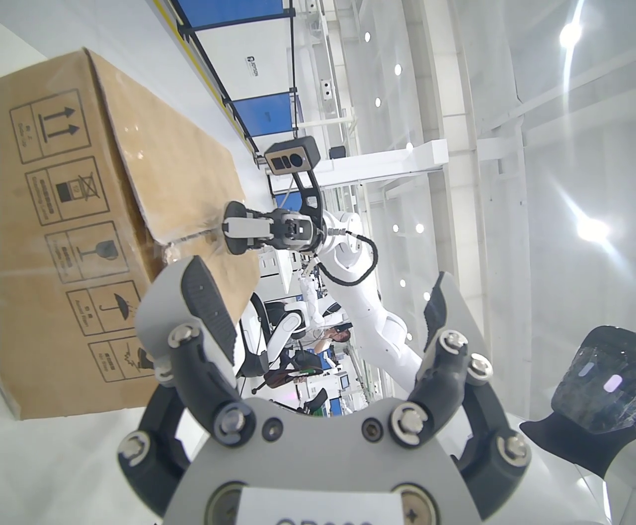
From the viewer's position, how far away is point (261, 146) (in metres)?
5.481

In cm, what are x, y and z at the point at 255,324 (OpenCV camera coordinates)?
(-58.1, 52.4, 198.7)

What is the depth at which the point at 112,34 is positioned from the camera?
3.839 feet

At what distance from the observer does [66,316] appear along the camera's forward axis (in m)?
0.133

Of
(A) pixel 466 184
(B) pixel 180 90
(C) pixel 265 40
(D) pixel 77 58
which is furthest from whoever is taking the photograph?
(A) pixel 466 184

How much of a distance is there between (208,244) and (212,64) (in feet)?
11.932

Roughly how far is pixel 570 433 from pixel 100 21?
2.381 meters

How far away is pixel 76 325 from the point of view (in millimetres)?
135

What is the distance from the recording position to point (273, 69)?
117.25 inches

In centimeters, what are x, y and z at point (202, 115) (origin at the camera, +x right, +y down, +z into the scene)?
(-135.4, -162.9, 254.6)

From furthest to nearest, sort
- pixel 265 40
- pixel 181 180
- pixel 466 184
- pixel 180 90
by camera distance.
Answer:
pixel 466 184 → pixel 265 40 → pixel 180 90 → pixel 181 180

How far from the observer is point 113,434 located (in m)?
0.257

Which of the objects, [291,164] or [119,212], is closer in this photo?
[119,212]

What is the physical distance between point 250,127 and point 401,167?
440.2 cm

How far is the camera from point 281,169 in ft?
1.036

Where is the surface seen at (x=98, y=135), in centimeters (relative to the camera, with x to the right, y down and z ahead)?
(-13.0, -7.3, 12.7)

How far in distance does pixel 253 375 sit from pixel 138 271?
207.4 centimetres

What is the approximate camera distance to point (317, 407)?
3.179 metres

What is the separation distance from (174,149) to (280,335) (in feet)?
6.607

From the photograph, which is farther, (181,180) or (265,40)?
(265,40)

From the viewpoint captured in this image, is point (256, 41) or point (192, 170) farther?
point (256, 41)

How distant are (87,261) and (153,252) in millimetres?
34

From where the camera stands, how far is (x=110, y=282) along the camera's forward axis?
135 millimetres
